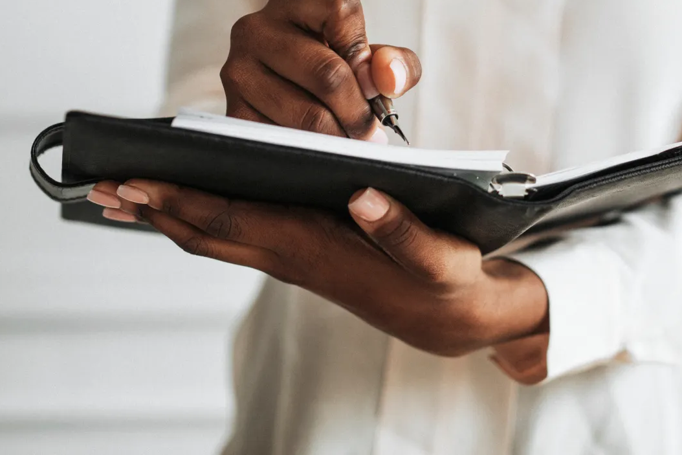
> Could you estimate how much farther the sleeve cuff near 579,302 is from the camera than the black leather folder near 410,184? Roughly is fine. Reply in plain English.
Roughly 0.16 metres.
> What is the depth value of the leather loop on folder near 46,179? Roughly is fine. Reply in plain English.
Around 0.45 metres.
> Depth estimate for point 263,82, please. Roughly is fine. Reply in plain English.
0.50 metres, roughly.
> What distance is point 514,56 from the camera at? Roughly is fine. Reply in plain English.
0.66 metres.
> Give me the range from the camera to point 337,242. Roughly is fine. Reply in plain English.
Estimated at 0.49 metres.
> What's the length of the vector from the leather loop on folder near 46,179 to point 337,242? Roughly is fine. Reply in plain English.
roughly 0.12 metres
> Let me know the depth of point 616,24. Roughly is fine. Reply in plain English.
The camera is 0.66 metres from point 616,24.
